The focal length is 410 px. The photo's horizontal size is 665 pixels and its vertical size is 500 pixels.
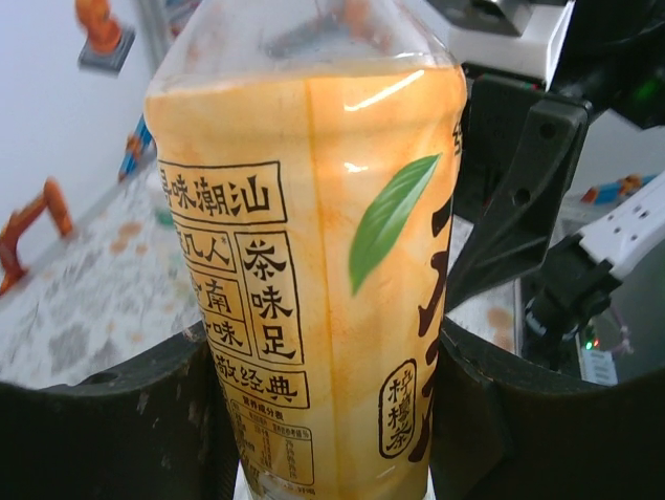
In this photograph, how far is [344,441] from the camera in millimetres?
80

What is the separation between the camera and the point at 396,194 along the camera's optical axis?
6.4 cm

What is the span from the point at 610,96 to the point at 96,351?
0.60 metres

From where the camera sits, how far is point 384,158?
62 mm

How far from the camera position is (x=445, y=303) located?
219mm

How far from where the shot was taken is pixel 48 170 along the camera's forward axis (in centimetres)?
64.3

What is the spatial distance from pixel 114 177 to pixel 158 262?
0.27 m

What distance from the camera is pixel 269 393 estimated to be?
0.256 feet

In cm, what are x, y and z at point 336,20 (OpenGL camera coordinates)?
(0.1, 3.7, -6.5)

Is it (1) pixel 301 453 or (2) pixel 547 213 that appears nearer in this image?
(1) pixel 301 453

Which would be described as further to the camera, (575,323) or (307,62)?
(575,323)

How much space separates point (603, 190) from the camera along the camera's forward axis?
76.0cm

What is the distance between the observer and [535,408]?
0.06 meters

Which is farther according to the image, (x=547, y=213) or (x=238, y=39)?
(x=547, y=213)

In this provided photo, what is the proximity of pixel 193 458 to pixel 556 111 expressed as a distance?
0.20 m

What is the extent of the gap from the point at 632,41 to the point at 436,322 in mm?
240

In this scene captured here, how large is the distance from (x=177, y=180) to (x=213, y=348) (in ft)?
0.12

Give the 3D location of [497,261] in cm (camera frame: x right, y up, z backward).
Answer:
(9.2, -0.6, -22.9)

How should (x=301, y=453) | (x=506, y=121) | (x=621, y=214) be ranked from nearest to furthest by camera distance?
(x=301, y=453)
(x=506, y=121)
(x=621, y=214)

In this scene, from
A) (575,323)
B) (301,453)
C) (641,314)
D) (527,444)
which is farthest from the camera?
(641,314)

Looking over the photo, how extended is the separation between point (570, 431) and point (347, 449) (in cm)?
4.5

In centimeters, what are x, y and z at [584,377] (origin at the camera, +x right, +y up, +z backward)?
(33.4, -16.9, -54.1)

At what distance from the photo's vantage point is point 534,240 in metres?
0.23
